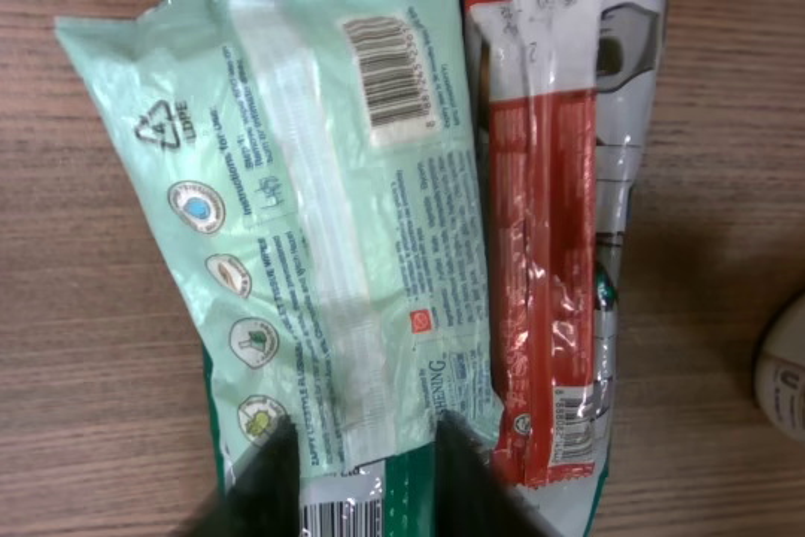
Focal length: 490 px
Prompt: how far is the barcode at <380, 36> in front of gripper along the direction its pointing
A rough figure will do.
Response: 4cm

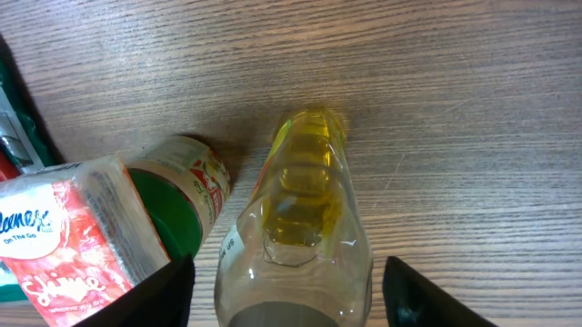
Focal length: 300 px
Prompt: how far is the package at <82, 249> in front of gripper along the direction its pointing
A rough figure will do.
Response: 1cm

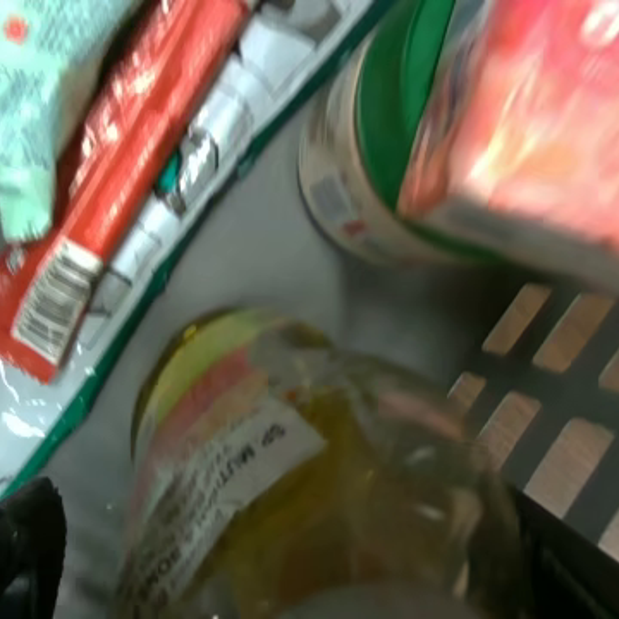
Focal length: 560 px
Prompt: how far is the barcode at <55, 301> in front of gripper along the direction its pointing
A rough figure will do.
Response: 7cm

